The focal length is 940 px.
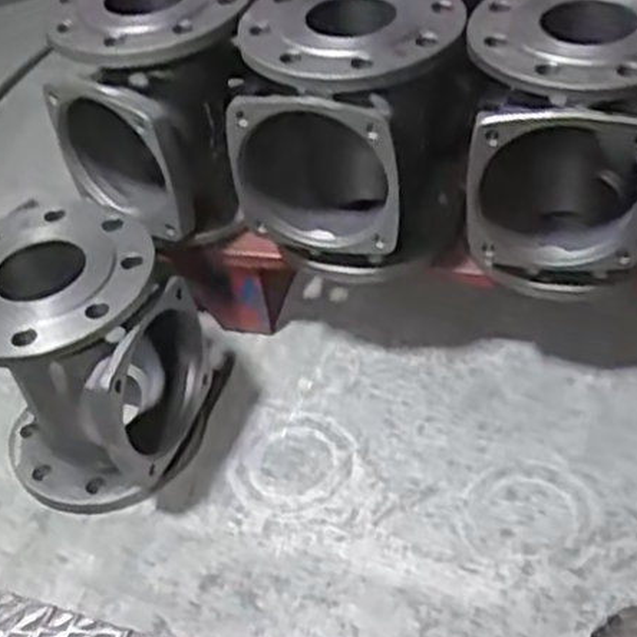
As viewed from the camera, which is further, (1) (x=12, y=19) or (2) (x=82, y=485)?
(1) (x=12, y=19)

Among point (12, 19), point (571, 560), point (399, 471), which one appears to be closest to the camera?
point (571, 560)

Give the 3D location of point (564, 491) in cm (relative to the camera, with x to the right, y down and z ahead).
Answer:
(23.2, 16.3, 87.5)

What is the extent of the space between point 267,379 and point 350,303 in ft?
0.443

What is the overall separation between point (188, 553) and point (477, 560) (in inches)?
10.33

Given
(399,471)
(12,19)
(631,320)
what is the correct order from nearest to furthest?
(399,471) < (631,320) < (12,19)

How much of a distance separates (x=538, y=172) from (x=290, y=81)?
0.994ft

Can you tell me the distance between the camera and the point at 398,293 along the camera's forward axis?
1047 millimetres

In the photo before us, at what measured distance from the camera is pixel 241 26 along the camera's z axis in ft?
2.773

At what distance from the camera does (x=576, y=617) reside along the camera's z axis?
78.1 cm

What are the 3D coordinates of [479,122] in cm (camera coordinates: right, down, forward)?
(12.9, -15.6, 75.4)

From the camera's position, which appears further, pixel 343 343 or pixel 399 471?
pixel 343 343

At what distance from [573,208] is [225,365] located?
40.5 cm

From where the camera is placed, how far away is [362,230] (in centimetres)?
86.3

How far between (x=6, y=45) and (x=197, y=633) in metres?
0.959

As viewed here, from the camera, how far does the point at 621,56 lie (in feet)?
2.431

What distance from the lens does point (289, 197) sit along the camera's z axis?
35.18 inches

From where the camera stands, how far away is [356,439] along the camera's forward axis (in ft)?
3.086

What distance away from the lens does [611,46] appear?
2.485ft

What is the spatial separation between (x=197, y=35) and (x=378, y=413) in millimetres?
404

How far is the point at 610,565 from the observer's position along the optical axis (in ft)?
2.660

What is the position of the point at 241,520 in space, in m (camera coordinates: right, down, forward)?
(-0.072, 0.190, 0.881)

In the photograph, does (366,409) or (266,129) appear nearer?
(266,129)
